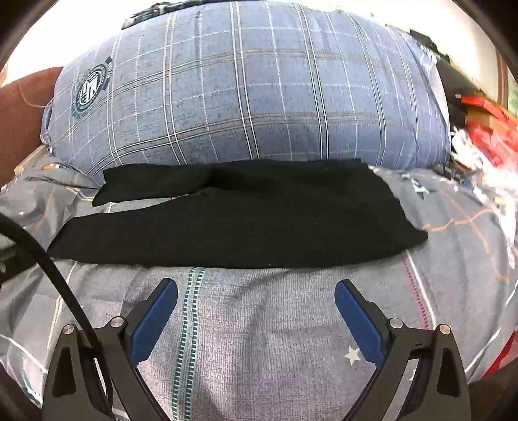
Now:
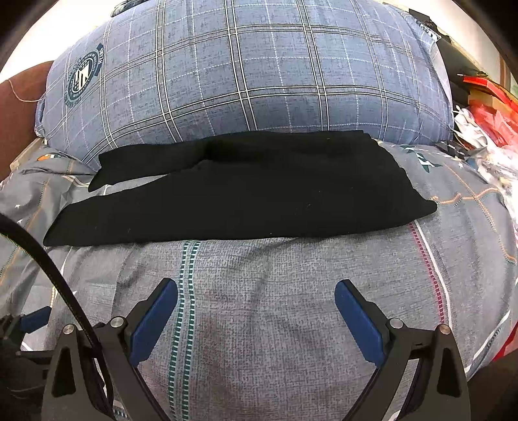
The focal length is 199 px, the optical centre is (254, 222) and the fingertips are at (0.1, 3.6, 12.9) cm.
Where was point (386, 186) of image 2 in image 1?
[380, 217]
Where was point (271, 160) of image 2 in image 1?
[272, 191]
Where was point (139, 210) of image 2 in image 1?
[145, 232]
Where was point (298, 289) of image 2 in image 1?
[292, 315]
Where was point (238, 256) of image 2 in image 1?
[240, 286]
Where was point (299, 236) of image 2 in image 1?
[295, 266]
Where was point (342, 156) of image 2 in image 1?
[339, 186]
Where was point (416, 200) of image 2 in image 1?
[408, 230]
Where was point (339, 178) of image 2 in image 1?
[336, 210]
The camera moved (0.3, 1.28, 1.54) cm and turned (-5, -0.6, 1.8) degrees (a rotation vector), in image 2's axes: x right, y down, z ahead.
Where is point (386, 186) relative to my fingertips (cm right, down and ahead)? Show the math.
Same point in image 1: (380, 217)
Lens distortion: too large to triangulate
Estimated depth ≈ 19.8 cm
Right of the camera ≈ 15.9 cm
Down from the camera ≈ -4.3 cm
From the fingertips = (right, down, depth) − fingertips = (15.9, -4.3, 19.8) − (0.1, 3.6, 12.9) = (15.8, -7.9, 6.9) cm
Between the fingers? no
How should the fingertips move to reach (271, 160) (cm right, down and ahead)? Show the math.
Same point in image 1: (272, 191)
Lens distortion: too large to triangulate
Estimated depth ≈ 23.8 cm
Right of the camera ≈ 2.2 cm
Down from the camera ≈ -7.6 cm
From the fingertips = (right, down, depth) − fingertips = (2.2, -7.6, 23.8) − (0.1, 3.6, 12.9) = (2.1, -11.2, 10.9) cm
Between the fingers? no
